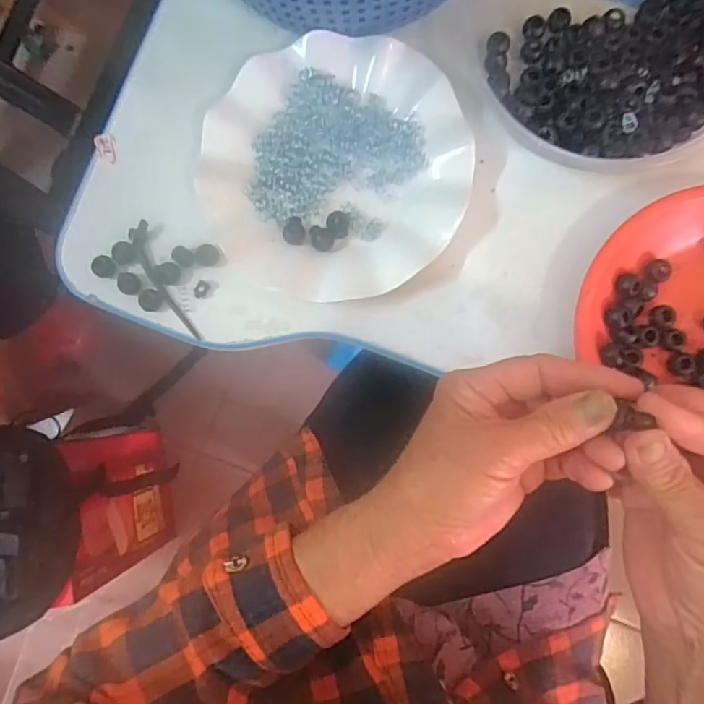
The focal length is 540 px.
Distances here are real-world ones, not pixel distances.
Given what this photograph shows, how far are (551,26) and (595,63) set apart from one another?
0.146ft

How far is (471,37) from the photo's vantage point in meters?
0.380

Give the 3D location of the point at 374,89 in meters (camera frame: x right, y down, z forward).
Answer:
(0.015, -0.184, 0.380)

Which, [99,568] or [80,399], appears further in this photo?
[80,399]

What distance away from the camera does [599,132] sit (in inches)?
13.93

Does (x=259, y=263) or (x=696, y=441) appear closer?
(x=696, y=441)

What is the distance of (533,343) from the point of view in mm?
372

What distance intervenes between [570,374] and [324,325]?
0.177 meters

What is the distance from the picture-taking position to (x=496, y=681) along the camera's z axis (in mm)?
347

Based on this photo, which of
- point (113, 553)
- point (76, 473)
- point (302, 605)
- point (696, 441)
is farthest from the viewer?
point (113, 553)

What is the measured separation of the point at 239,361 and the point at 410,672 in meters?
0.763

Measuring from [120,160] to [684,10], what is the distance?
411 millimetres

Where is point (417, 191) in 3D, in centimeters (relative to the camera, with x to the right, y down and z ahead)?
(4.6, -11.2, 37.7)

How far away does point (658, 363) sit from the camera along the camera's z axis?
36.0cm

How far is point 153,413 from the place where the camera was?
1.000 meters

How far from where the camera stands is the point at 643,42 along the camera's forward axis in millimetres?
373

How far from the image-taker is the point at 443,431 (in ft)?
0.870

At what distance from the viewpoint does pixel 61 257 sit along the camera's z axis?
1.302 feet

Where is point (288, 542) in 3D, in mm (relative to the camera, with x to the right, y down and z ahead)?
(-35, 103, 293)

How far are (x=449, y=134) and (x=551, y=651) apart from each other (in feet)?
1.201

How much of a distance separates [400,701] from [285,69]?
0.416 meters

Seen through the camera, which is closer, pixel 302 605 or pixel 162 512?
pixel 302 605

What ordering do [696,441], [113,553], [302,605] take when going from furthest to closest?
1. [113,553]
2. [302,605]
3. [696,441]
